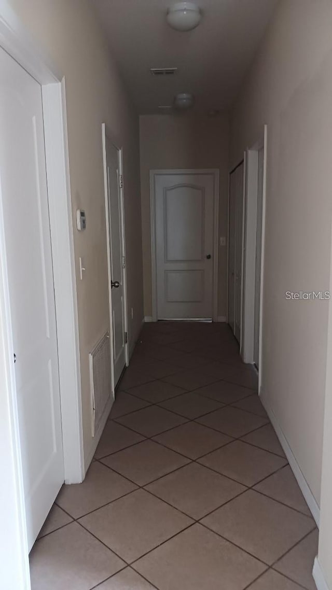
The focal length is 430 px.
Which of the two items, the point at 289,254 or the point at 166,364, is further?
the point at 166,364

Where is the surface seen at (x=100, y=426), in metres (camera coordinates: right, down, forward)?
(-0.43, 0.87, 2.88)

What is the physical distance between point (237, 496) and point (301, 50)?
91.6 inches

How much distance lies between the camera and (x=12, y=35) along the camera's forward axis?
1477mm

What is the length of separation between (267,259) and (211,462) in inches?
57.9

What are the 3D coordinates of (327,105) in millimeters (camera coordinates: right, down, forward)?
(693, -813, 1863)

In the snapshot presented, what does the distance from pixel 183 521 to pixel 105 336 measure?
53.9 inches

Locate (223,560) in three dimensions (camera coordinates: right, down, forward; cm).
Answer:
(24, 110, 179)

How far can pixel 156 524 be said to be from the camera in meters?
2.02

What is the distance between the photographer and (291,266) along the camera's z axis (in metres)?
2.47

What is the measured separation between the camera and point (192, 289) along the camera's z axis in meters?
6.00

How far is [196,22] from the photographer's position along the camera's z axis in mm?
2855

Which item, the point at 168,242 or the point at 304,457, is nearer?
the point at 304,457

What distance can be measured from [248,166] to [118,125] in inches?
48.1

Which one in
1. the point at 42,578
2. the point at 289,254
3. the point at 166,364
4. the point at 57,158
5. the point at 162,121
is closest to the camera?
the point at 42,578

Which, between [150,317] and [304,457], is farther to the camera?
[150,317]

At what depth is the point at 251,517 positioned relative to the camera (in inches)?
80.9

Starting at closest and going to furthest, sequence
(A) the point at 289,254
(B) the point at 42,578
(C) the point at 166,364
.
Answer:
(B) the point at 42,578 < (A) the point at 289,254 < (C) the point at 166,364

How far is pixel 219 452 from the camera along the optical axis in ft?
8.64

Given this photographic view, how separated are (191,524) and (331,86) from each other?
2027 mm

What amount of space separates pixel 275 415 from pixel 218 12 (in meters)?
2.71

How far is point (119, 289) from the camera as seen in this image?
12.8 ft

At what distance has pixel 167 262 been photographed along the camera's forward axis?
5961 mm
